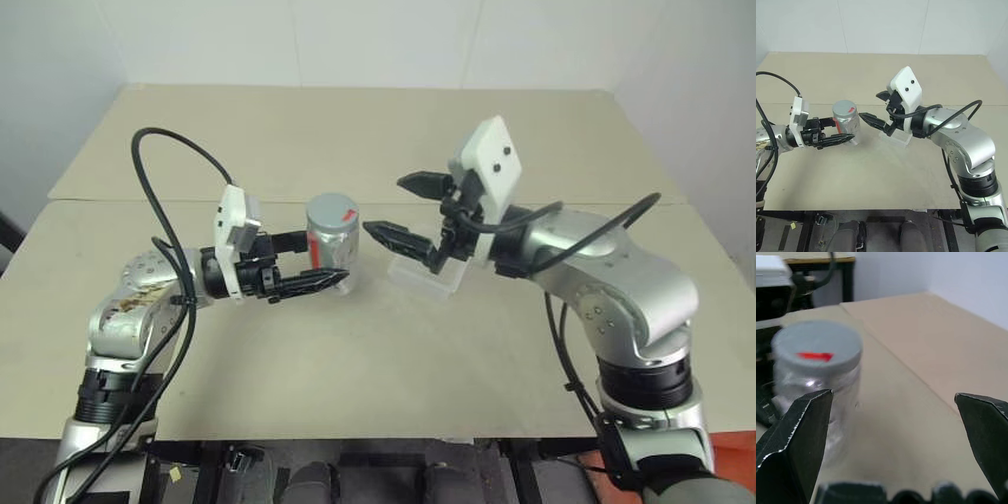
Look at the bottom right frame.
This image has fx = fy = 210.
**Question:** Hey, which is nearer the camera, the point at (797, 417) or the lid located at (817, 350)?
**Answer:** The point at (797, 417)

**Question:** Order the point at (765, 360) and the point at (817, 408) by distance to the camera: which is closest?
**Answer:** The point at (817, 408)

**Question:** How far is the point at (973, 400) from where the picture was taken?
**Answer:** About 8.7 centimeters

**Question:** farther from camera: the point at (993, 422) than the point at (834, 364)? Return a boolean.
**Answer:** False

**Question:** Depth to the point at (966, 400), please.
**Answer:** About 9.3 centimeters

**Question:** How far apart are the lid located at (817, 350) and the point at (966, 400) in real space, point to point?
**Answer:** About 8.0 centimeters

